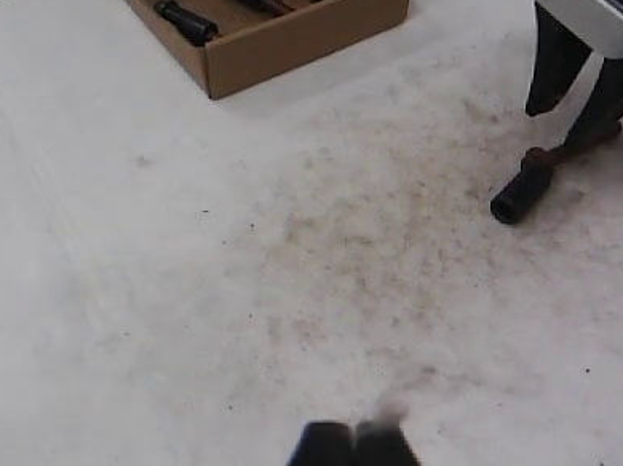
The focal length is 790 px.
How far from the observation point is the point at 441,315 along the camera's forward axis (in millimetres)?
385

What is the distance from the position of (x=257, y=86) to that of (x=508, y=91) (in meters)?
0.157

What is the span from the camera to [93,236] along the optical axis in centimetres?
41.8

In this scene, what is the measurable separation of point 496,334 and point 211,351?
5.38 inches

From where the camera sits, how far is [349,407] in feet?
1.161

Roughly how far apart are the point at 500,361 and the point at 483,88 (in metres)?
0.198

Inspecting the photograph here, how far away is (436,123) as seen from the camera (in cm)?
47.4

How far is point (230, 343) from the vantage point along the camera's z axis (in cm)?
37.6

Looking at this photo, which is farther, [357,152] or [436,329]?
[357,152]

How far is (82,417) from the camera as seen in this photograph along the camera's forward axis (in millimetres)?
352

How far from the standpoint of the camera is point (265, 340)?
37.7 centimetres

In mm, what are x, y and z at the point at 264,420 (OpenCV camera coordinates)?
(-21, 84, 350)

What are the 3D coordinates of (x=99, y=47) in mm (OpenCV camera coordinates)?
(-137, -120, 521)

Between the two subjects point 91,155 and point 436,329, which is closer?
point 436,329

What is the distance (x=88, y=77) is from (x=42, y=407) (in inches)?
9.01

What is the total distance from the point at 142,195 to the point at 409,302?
6.25 inches

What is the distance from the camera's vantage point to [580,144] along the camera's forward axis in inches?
16.54

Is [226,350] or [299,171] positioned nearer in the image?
[226,350]

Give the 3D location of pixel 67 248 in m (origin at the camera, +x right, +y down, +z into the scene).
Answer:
(-0.126, 0.008, 0.414)

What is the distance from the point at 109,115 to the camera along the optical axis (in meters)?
0.479

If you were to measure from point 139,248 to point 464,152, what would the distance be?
0.629 feet
